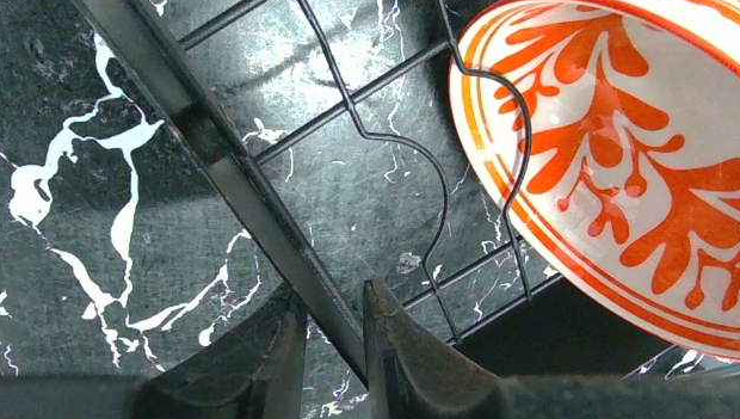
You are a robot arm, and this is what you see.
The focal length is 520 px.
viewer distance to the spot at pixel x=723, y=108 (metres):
0.151
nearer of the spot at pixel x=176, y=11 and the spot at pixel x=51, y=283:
spot at pixel x=176, y=11
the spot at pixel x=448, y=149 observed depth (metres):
0.199
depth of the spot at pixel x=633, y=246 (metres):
0.179
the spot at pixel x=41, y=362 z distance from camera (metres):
0.179
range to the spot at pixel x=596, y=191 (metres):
0.188
